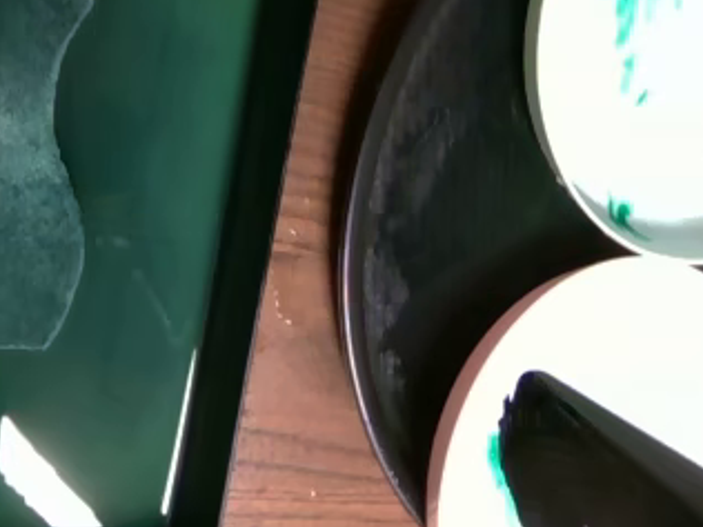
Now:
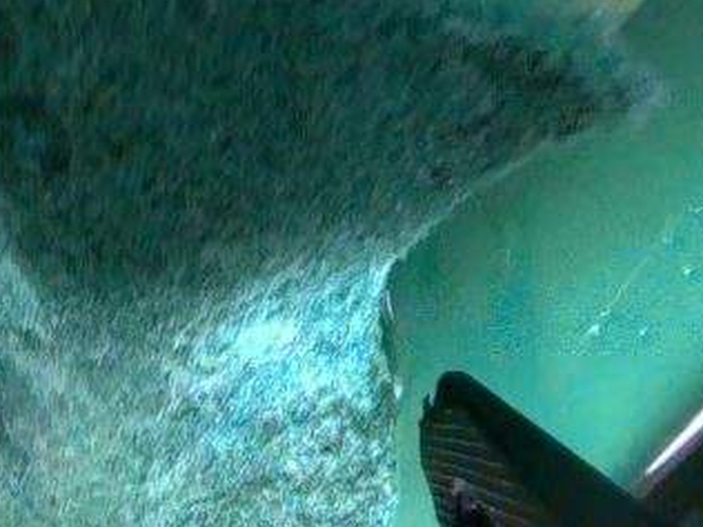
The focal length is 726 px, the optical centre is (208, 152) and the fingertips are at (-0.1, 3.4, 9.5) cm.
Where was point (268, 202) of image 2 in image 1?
out of view
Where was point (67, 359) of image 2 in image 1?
out of view
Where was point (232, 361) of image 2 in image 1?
out of view
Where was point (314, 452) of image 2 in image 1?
[39, 205]
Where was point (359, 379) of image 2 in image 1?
[51, 165]
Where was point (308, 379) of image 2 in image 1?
[29, 160]
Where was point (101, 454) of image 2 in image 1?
out of view
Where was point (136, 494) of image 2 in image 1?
out of view
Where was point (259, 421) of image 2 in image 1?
[11, 184]
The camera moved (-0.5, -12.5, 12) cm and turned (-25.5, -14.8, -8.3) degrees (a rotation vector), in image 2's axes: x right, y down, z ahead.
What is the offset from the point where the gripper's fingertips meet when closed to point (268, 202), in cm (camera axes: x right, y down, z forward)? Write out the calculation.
Same point in image 1: out of view, so can't triangulate
Depth ≈ 6.4 cm
Right of the camera = (x - centre x) · depth / focal length = (268 - 208) · 6.4 / 726 = 0.5 cm
Down from the camera = (y - centre y) · depth / focal length = (202 - 152) · 6.4 / 726 = 0.4 cm
From the fingertips = (right, down, depth) - fingertips = (0.5, 0.4, 6.4) - (-0.1, 3.4, 9.5) = (0.6, -3.0, -3.1) cm
Between the fingers? no
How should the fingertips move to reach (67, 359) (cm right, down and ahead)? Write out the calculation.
Same point in image 1: out of view, so can't triangulate
Depth ≈ 7.8 cm
Right of the camera = (x - centre x) · depth / focal length = (67 - 208) · 7.8 / 726 = -1.5 cm
Down from the camera = (y - centre y) · depth / focal length = (359 - 152) · 7.8 / 726 = 2.2 cm
From the fingertips = (right, down, depth) - fingertips = (-1.5, 2.2, 7.8) - (-0.1, 3.4, 9.5) = (-1.4, -1.2, -1.7) cm
Between the fingers? no
